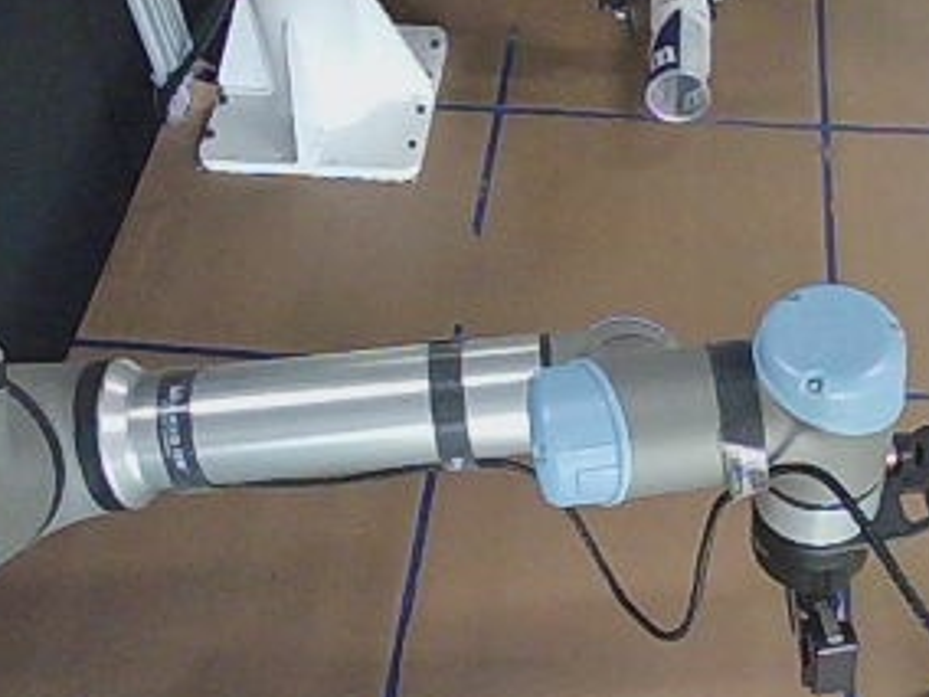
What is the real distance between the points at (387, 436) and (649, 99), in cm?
86.4
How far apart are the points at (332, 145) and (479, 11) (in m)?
0.311
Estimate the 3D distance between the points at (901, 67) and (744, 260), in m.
0.394
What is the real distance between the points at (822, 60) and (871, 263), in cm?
34.2
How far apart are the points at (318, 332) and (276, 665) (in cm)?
37.4
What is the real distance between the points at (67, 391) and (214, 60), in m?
0.833
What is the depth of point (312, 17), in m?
1.319
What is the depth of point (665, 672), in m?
1.060
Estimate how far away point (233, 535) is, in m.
1.142
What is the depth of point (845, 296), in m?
0.604
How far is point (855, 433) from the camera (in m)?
0.601
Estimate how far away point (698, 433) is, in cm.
60.3
